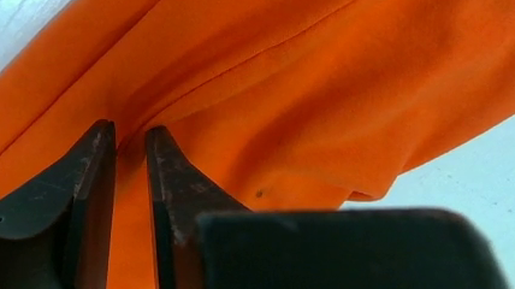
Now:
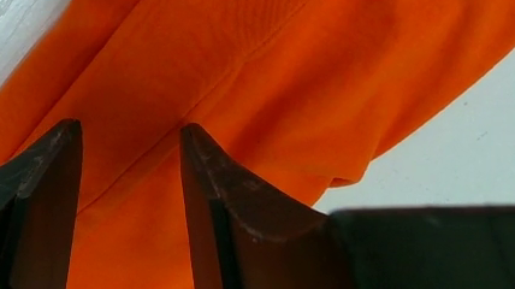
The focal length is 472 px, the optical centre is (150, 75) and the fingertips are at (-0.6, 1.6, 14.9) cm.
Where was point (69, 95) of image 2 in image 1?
[89, 75]
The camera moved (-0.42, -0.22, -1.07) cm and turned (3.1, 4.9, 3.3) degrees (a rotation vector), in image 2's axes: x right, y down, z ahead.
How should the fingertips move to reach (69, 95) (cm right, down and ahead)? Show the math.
In image 1: (89, 75)
Lens distortion: small
With the camera's turn undone = (89, 75) rotated by (-3.1, -4.9, -3.3) degrees = (48, 106)
Parallax in x = 48 - 69 = -21 px
Pixels from centre = 48 - 150 = -102 px
Depth = (focal length · move right - pixels from centre · move ahead) / parallax = (472 · (-0.42) - (-102) · (-1.07)) / (-21) = (-198.24 - 109.14) / (-21) = -307.38 / (-21) = 14.6 cm
Right of the camera = (x - centre x) · depth / focal length = (69 - 150) · 14.6 / 472 = -2.5 cm
Down from the camera = (y - centre y) · depth / focal length = (95 - 75) · 14.6 / 472 = 0.6 cm
Offset = (right, down, depth) - fingertips = (-2.5, 0.6, 14.6) - (-0.6, 1.6, 14.9) = (-1.9, -1.0, -0.3) cm
Between the fingers? maybe
